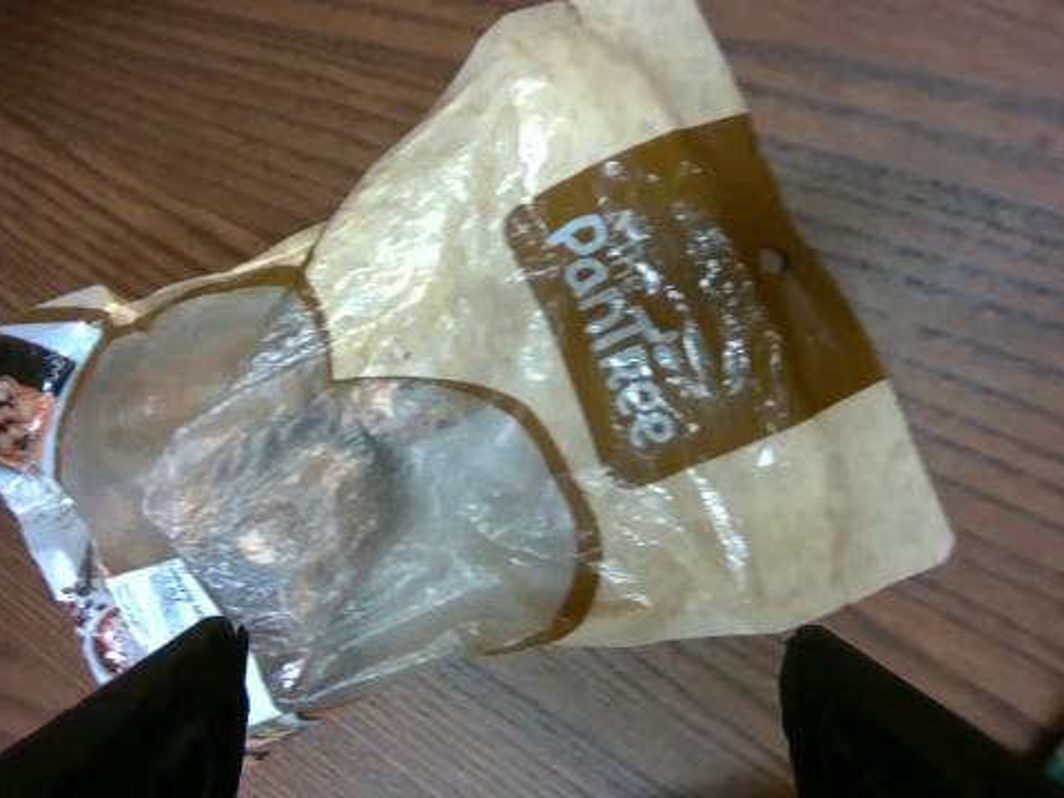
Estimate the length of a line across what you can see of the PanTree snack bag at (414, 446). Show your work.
Actual span: about 19.8 cm
Edge pixels: (105, 605), (804, 247)
Apparent span = sqrt((804 - 105)^2 + (605 - 247)^2) = 785 px
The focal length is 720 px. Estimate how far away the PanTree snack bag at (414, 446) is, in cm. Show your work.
Depth = focal length * actual span / apparent span = 720 * 19.8 / 785 = 18.2 cm
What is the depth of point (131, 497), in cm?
18.8
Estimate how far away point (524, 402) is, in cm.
16.5
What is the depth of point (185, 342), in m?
0.184
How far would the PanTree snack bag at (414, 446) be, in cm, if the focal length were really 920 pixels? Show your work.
Depth = focal length * actual span / apparent span = 920 * 19.8 / 785 = 23.2 cm
